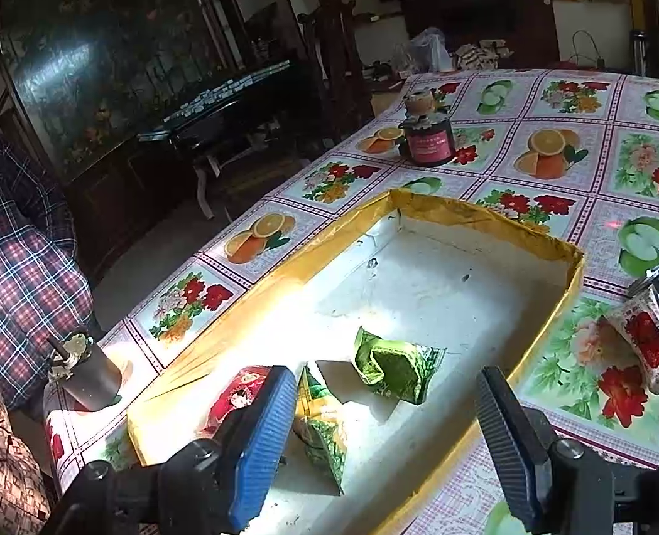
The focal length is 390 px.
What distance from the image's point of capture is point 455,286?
0.923 ft

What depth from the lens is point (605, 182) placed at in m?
0.305

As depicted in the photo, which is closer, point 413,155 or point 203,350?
point 203,350

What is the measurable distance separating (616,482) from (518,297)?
210 mm

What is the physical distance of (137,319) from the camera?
39.8 centimetres

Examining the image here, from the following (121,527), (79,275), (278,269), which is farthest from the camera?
(79,275)

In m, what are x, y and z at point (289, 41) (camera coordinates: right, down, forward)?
(-0.402, -1.942, 2.925)

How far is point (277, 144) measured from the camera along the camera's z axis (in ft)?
5.638

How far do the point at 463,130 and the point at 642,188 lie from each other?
0.258 m

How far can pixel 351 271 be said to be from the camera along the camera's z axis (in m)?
0.335

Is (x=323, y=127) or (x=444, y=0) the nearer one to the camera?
(x=323, y=127)

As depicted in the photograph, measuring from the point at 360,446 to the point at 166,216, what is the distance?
2.980 meters

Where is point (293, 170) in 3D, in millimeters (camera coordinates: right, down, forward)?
(-159, -413, 1618)

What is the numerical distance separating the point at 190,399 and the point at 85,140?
2.855 metres

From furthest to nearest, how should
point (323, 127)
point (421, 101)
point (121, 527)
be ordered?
point (323, 127) → point (421, 101) → point (121, 527)

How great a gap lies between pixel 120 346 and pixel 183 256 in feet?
6.272

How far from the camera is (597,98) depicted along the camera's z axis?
0.364m

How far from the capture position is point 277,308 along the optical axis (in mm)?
305

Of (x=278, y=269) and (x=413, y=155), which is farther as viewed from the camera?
(x=413, y=155)

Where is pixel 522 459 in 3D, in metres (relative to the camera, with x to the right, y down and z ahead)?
(0.039, 0.041, 0.067)

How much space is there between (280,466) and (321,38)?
1608 millimetres

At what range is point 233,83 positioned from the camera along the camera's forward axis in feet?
6.132

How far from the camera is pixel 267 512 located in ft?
0.641
